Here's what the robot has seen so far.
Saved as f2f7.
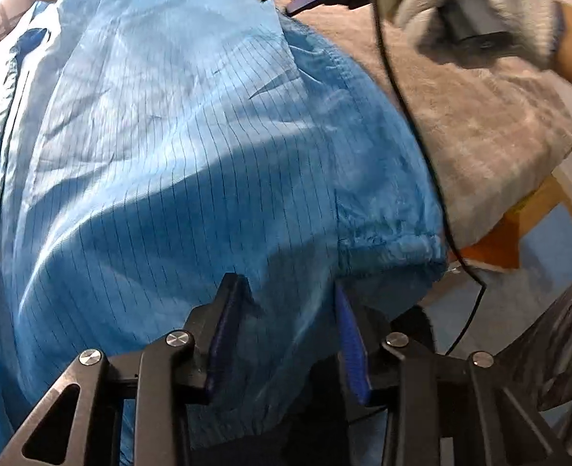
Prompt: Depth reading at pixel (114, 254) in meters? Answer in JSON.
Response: {"answer_m": 0.106}

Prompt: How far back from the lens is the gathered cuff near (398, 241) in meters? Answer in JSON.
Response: {"answer_m": 0.136}

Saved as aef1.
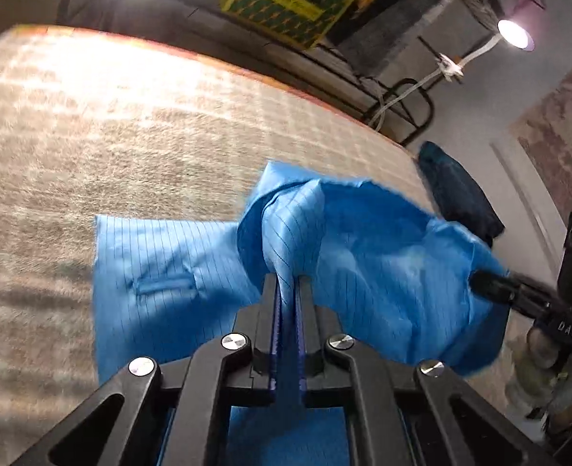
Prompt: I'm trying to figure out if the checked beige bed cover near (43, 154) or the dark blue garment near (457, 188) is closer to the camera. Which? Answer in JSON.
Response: {"answer": "checked beige bed cover"}

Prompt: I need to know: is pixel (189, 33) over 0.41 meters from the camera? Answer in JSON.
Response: {"answer": true}

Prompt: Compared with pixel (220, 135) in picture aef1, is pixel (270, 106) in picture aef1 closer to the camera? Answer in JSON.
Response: {"answer": false}

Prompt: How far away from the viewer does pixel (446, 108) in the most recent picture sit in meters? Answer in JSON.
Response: {"answer_m": 1.449}

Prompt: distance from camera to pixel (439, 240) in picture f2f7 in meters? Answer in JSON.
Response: {"answer_m": 0.140}

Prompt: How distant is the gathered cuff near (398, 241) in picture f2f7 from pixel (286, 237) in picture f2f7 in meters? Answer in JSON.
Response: {"answer_m": 0.055}

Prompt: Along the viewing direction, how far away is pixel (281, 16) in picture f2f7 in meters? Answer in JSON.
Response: {"answer_m": 0.235}

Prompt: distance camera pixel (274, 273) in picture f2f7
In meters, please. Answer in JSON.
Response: {"answer_m": 0.120}

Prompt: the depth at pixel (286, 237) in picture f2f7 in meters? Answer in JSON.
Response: {"answer_m": 0.125}

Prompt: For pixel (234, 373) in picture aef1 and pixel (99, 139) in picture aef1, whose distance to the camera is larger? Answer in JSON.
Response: {"answer": "pixel (99, 139) in picture aef1"}

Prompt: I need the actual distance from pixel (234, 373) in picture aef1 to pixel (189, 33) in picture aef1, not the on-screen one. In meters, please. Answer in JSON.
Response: {"answer_m": 1.218}

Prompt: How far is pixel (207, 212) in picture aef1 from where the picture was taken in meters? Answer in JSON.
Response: {"answer_m": 0.259}

